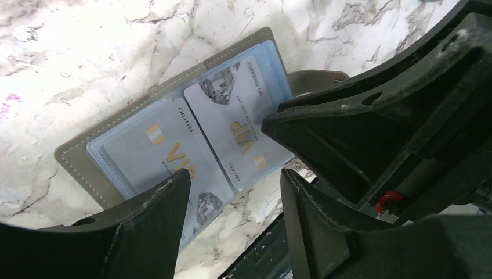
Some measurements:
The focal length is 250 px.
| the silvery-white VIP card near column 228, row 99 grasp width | 5.4 centimeters |
